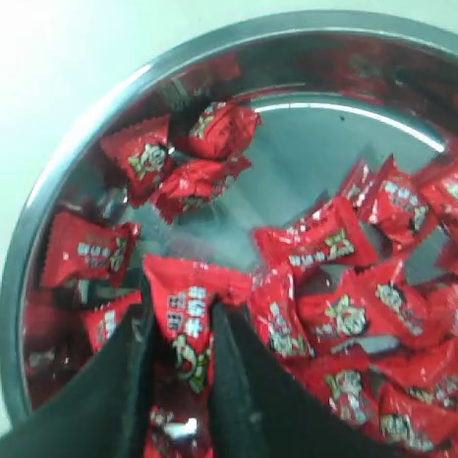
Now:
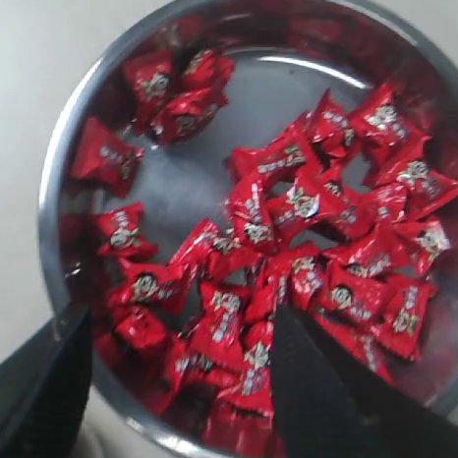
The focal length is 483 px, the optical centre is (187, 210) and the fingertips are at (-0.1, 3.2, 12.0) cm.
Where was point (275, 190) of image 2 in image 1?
[313, 286]
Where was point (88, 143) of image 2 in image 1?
[60, 244]
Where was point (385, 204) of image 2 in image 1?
out of view
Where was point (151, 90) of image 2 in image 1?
[144, 166]
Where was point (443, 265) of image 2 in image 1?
out of view
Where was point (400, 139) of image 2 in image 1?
out of view
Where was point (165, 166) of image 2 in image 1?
[168, 250]
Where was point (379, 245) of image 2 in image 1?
[452, 366]
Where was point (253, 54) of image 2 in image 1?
[289, 99]
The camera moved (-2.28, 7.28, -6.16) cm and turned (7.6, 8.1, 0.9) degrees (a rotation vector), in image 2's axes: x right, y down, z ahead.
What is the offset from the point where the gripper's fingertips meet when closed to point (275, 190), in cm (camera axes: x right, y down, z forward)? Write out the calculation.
Match in image 1: (313, 286)
Lens distortion: small
With the camera's turn undone = (313, 286) rotated by (-7.6, -8.1, -0.9) degrees = (246, 349)
Disparity in y = 349 - 190 = 159 px
Pixels from centre = 349 - 210 = 139 px
Depth = (focal length * move down - pixels from centre * move ahead) / disparity = (483 * 7.28 - 139 * (-6.16)) / 159 = (3516.24 - (-856.24)) / 159 = 4372.48 / 159 = 27.5 cm
Right of the camera = (x - centre x) * depth / focal length = (275 - 187) * 27.5 / 483 = 5.0 cm
Down from the camera = (y - centre y) * depth / focal length = (190 - 210) * 27.5 / 483 = -1.1 cm
Offset = (right, down, depth) - fingertips = (5.0, -1.1, 27.5) - (-0.1, 3.2, 12.0) = (5.1, -4.3, 15.5) cm
Would the fingertips close on that exact spot? no
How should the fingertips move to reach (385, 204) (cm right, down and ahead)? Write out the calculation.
Match in image 1: out of view, so can't triangulate
Estimated depth ~ 25.6 cm
Right of the camera = (x - centre x) * depth / focal length = (385 - 187) * 25.6 / 483 = 10.5 cm
Down from the camera = (y - centre y) * depth / focal length = (204 - 210) * 25.6 / 483 = -0.3 cm
Offset = (right, down, depth) - fingertips = (10.5, -0.3, 25.6) - (-0.1, 3.2, 12.0) = (10.6, -3.5, 13.6) cm
Would the fingertips close on that exact spot? no
